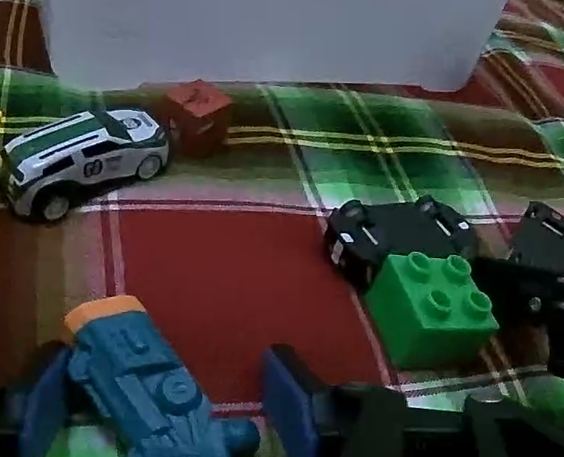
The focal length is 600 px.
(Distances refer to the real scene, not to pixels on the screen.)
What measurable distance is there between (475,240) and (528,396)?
64mm

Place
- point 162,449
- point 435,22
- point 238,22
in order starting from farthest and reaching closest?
1. point 435,22
2. point 238,22
3. point 162,449

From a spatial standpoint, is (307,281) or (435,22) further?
(435,22)

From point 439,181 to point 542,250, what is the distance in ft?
0.195

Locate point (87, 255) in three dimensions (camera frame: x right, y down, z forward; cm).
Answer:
(-6.0, 0.9, 18.1)

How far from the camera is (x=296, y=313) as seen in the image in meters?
0.187

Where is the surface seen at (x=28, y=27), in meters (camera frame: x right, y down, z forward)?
(-0.127, -0.104, 0.276)

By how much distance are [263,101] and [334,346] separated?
132 mm

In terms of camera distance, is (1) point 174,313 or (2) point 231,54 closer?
(1) point 174,313

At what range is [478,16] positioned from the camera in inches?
12.02

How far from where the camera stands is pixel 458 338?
17.7cm

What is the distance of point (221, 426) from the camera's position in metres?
0.131

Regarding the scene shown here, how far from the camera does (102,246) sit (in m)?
0.185

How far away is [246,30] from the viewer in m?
0.258

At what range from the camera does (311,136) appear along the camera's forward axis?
0.859 ft

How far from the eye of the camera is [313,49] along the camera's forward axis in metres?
0.281

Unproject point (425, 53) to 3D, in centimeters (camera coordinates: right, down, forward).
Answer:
(8.1, -9.3, 31.2)

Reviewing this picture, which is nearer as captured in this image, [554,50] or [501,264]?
[501,264]

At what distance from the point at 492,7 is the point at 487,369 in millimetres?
209

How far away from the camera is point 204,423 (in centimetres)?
12.9

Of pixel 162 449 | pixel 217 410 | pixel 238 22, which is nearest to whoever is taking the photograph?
pixel 162 449

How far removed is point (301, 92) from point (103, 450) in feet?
0.652

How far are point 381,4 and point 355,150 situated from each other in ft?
0.246
